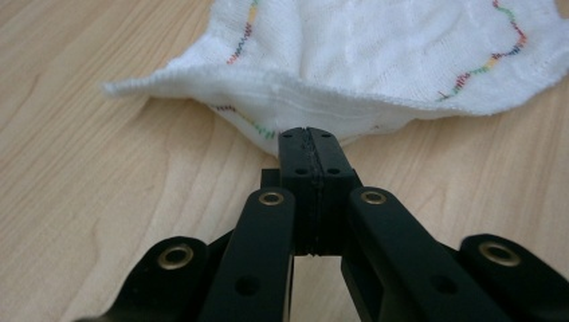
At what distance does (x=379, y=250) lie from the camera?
6.0 centimetres

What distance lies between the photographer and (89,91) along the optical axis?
168 millimetres

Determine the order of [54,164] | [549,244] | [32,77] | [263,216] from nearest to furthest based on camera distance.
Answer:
1. [263,216]
2. [549,244]
3. [54,164]
4. [32,77]

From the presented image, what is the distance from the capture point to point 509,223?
0.131 m

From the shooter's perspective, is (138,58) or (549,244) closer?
(549,244)

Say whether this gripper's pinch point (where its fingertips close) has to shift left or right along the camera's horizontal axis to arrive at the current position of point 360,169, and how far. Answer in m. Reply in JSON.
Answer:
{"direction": "right", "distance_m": 0.027}

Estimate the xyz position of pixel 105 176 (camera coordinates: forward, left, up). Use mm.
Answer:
(146, 90, -8)

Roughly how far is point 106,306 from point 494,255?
0.140m

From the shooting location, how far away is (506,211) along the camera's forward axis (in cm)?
13.3

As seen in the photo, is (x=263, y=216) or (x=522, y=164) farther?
(x=522, y=164)

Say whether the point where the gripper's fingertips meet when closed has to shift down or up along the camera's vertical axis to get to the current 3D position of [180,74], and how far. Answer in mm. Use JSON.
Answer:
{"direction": "up", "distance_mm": 37}

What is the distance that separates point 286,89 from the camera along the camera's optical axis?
0.382 ft

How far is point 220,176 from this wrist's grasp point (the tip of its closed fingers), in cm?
5.3

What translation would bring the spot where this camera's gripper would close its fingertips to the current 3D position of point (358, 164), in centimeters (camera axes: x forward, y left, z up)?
(3.3, -2.7, 0.0)

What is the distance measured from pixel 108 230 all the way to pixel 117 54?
0.360ft

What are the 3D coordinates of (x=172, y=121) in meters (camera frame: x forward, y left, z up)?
(0.158, 0.061, 0.022)

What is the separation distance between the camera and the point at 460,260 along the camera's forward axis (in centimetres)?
6.1

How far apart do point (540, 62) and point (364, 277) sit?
0.180m

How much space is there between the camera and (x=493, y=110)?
0.150 meters

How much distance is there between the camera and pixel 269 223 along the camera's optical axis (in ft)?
0.222

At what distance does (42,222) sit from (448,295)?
0.168 m

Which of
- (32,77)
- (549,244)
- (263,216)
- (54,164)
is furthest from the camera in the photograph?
(32,77)

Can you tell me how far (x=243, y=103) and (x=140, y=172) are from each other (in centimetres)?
6.7

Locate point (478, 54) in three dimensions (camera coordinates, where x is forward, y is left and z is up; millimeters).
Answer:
(169, -114, 63)

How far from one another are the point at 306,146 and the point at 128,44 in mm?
148

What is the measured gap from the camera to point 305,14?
0.594ft

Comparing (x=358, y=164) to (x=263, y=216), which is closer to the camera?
(x=263, y=216)
